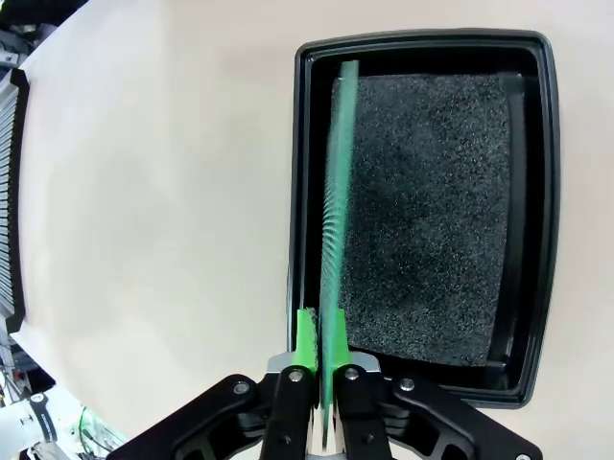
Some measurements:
Depth of the surface at x=567, y=326 minus depth of the surface at x=333, y=351?
A) 0.9 inches B) 0.5 inches C) 1.4 inches D) 2.3 inches
Answer: C
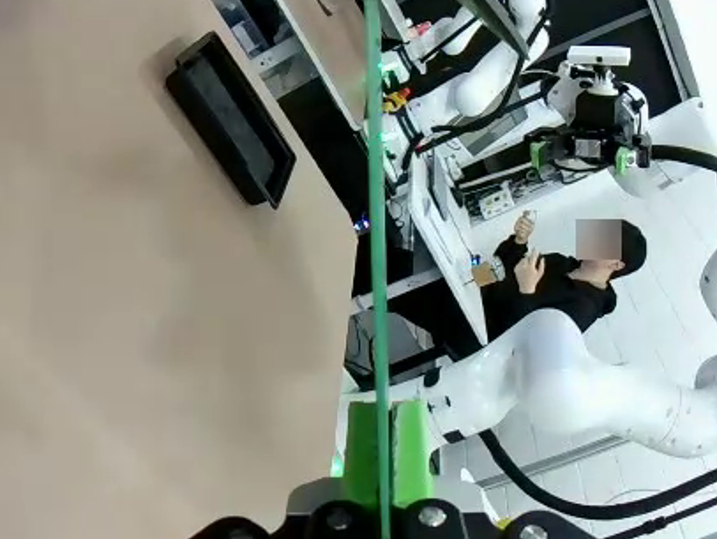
Depth of the surface at x=643, y=317 minus depth of the surface at x=55, y=435?
A) 195.9 inches B) 138.5 inches
Answer: B
